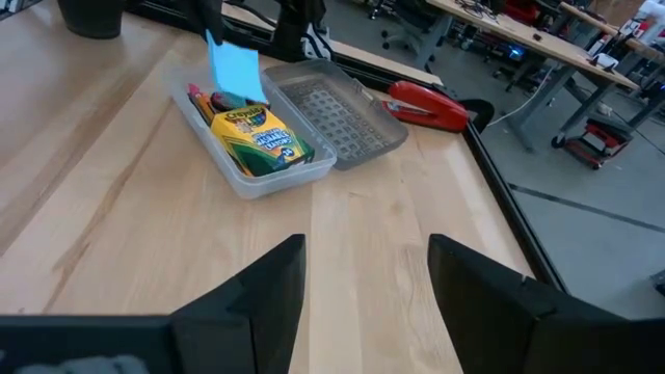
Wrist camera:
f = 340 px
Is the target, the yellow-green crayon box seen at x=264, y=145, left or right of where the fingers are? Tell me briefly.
Left!
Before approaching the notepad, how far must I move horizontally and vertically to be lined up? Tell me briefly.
That's 12.8 centimeters to the left and 5.8 centimeters up.
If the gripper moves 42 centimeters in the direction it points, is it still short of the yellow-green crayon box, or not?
no
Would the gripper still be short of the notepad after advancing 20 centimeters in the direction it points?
yes
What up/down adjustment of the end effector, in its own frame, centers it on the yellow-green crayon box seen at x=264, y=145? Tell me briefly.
The gripper should go 2.9 centimeters down.
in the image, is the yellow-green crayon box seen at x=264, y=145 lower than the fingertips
No.
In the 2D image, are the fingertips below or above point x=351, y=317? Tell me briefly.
In the 2D image, the fingertips are above point x=351, y=317.
